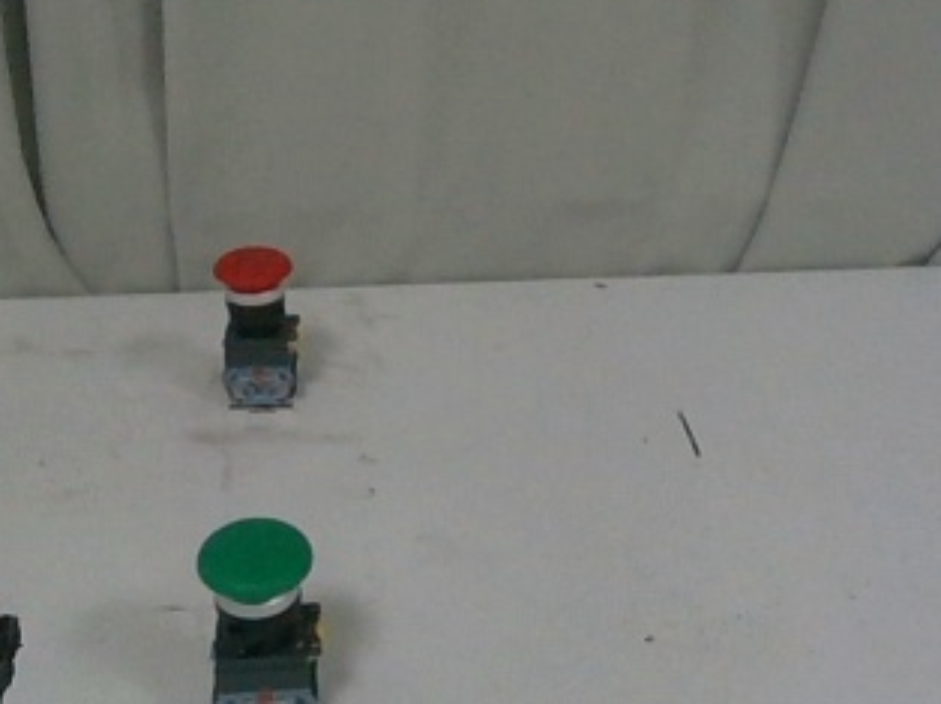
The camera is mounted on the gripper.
Question: The green button @ (256,561) narrower than 0.67 inches?
Answer: Nope.

Question: If the robot picked up the green button @ (256,561) and carried it to the red-capped button @ (247,271), would that object end up farther from the camera or closer to it than where it started?
Answer: Farther.

Question: With the red-capped button @ (247,271) as the reference, is the green button @ (256,561) down or up on screen?
Answer: Down.

